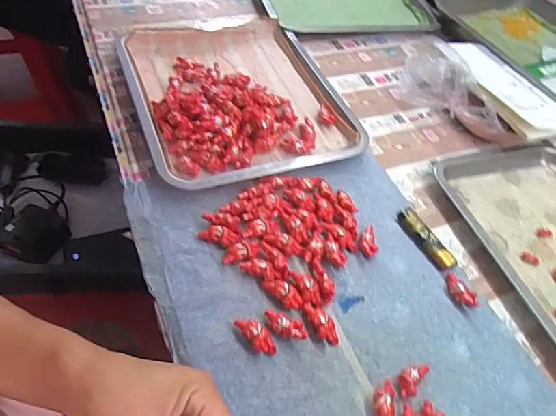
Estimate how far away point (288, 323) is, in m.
0.385
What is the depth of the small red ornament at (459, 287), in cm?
44.0
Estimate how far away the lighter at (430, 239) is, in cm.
47.8
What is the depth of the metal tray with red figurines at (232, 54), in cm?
58.4
